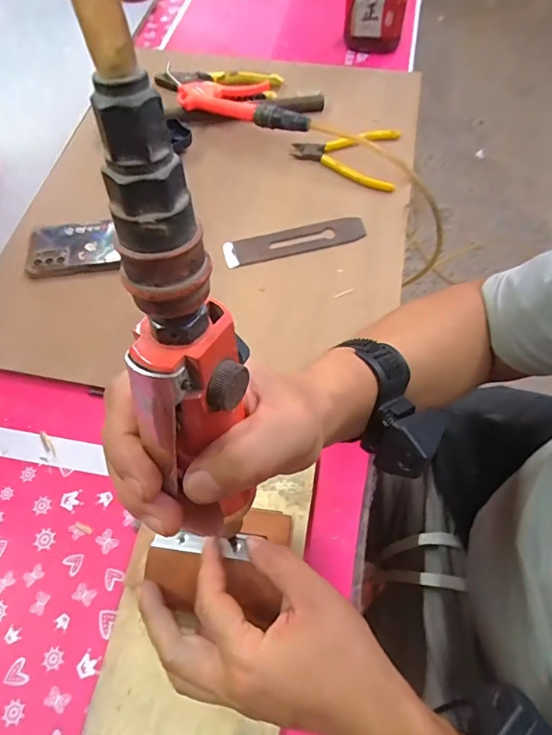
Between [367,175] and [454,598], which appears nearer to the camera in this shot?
[454,598]

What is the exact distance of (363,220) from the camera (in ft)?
1.826

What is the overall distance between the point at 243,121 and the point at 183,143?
0.283 ft

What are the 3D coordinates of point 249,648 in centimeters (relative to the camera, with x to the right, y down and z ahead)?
(-1.6, 16.4, 26.6)

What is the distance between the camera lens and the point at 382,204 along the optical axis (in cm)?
57.3

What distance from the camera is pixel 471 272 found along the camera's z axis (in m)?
1.316

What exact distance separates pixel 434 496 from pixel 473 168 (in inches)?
49.02

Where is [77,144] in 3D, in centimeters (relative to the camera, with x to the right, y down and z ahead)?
(-26.0, -29.3, 59.8)

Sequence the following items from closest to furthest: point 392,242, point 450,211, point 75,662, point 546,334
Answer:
point 546,334 < point 75,662 < point 392,242 < point 450,211

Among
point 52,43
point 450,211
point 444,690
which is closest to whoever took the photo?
point 444,690

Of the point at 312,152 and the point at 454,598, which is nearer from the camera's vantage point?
the point at 454,598

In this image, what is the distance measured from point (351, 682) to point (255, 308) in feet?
1.163

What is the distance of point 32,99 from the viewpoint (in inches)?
27.86

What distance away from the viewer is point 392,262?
53.2 centimetres

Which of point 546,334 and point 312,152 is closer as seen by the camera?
point 546,334

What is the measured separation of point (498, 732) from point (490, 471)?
0.256m

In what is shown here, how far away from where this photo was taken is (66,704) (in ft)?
1.169

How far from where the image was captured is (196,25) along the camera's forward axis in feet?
2.663

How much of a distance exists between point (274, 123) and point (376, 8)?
0.245 meters

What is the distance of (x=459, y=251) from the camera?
4.103 feet

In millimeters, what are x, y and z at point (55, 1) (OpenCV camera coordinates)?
(-367, -611, 761)

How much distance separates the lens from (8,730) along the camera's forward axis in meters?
0.349

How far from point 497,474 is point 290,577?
0.920ft
